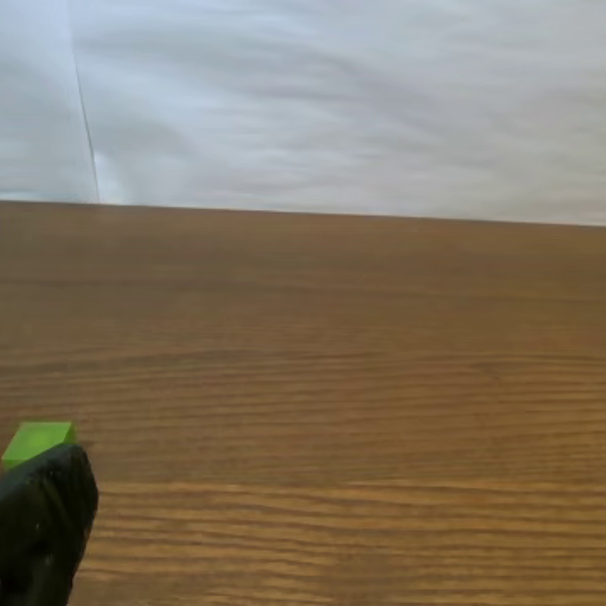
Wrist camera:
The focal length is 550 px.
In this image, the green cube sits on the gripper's left.
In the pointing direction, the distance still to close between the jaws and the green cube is 12.2 cm.
